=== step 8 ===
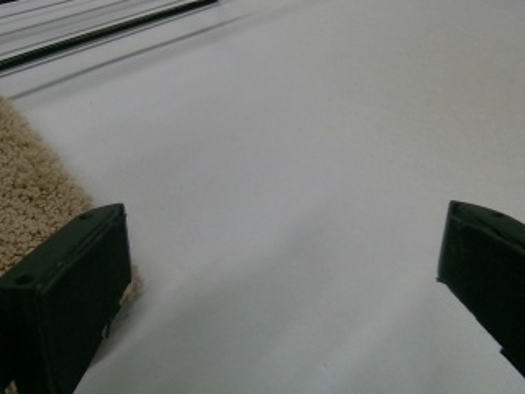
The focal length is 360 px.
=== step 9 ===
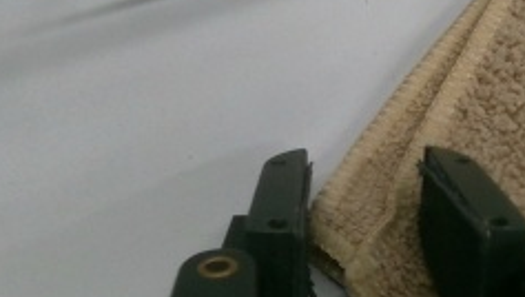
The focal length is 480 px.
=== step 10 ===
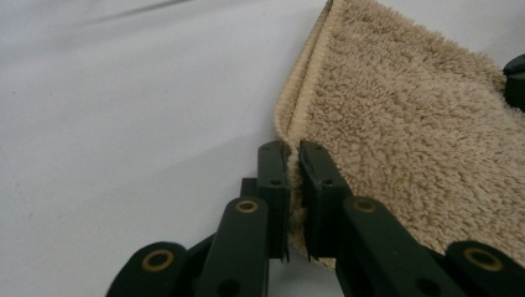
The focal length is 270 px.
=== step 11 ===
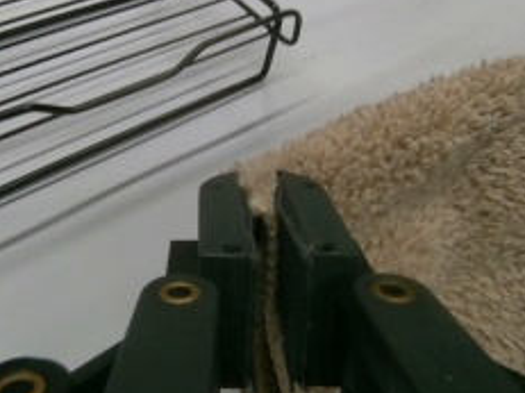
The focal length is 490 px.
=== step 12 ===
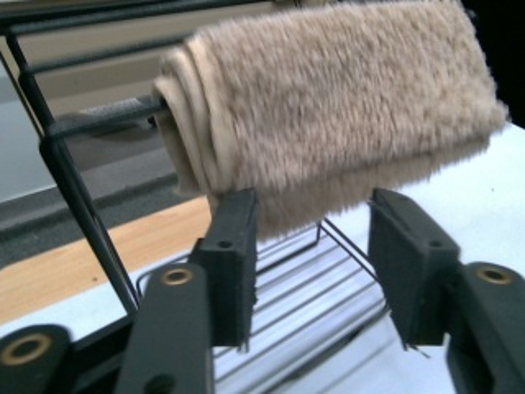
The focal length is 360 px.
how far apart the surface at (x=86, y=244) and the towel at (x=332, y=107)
401 mm
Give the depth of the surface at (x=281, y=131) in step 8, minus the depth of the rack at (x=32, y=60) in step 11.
-72 mm
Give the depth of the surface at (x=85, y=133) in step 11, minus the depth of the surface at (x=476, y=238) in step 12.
-177 mm
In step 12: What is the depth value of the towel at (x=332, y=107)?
119 mm
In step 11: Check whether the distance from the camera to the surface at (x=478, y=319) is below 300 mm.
yes
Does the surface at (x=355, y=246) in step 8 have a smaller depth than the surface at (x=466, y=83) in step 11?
no
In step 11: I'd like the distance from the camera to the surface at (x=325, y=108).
274 mm
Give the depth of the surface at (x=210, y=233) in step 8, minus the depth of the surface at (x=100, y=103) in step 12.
-1115 mm
